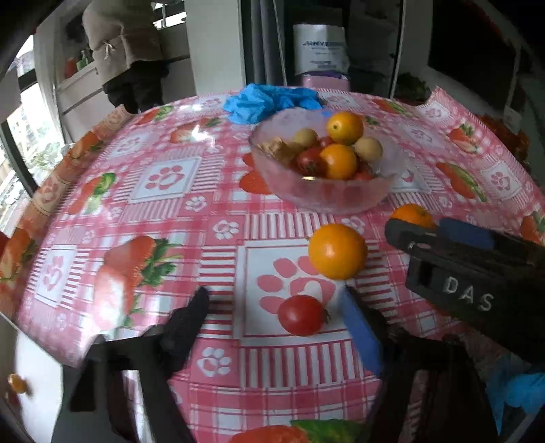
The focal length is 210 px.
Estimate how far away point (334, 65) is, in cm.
85.6
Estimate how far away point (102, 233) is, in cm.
15.8
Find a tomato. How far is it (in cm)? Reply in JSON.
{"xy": [301, 315], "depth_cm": 10.0}
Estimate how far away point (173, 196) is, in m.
0.183
